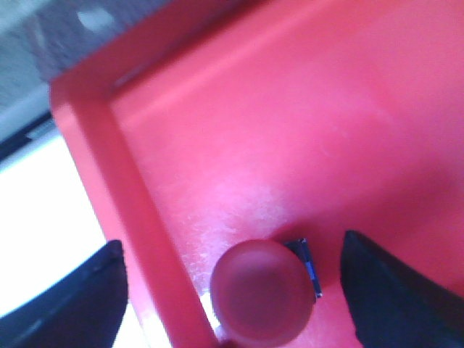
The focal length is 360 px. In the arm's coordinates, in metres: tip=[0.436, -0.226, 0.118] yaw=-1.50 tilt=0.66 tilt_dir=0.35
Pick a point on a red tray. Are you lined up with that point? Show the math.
Red tray: pixel (283, 119)
Going straight down, the gripper lands at: (247, 263)
Offset right in the image: about 0.012 m
Offset up in the image: about 0.082 m
Image right, in the arm's axes = (cos(yaw), sin(yaw)) = (cos(-1.50), sin(-1.50)) = (0.071, -0.997)
Image up, in the arm's axes = (-sin(yaw), cos(yaw)) = (0.997, 0.071)
Move = offset right * image right + offset up * image up = 0.012 * (0.071, -0.997) + 0.082 * (0.997, 0.071) = (0.083, -0.006) m
Target = tip + move = (0.436, -0.226) + (0.083, -0.006) = (0.519, -0.232) m
Distance to move = sqrt(0.083^2 + (-0.006)^2) = 0.083 m
Lined up (within 0.02 m)? 0.083 >= 0.02, so no
